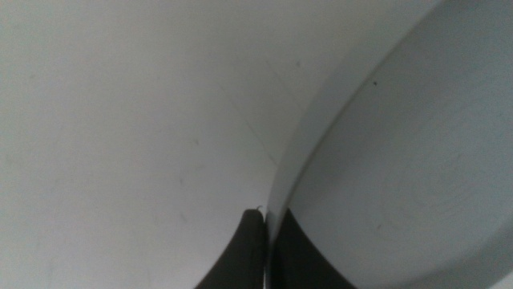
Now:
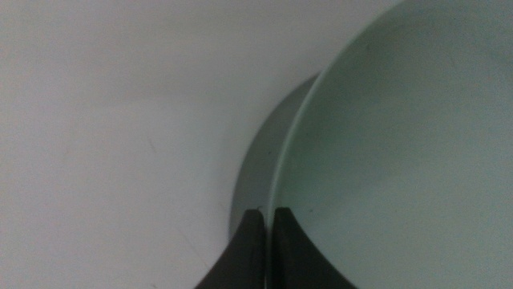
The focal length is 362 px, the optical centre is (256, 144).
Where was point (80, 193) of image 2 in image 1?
[112, 34]
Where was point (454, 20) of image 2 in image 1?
out of view
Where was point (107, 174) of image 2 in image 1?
[141, 12]
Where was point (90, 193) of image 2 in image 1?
[124, 35]
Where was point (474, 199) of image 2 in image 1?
out of view
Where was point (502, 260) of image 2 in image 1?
out of view
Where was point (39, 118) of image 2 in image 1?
out of view
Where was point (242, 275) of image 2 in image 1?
on the gripper
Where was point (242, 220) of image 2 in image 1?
on the gripper
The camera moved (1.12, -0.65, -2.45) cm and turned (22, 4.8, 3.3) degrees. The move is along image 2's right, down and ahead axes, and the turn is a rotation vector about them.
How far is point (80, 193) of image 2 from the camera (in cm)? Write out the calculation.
In image 1: (112, 34)
Lens distortion: small
Without the rotation = (112, 34) rotated by (-22, -4.8, -3.3) degrees = (79, 184)
Shift in y = 184 − 193 = -9 px, too small to triangulate
Estimated depth ≈ 16.7 cm
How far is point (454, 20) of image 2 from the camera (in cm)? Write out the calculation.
In image 1: out of view, so can't triangulate
Estimated depth ≈ 13.9 cm
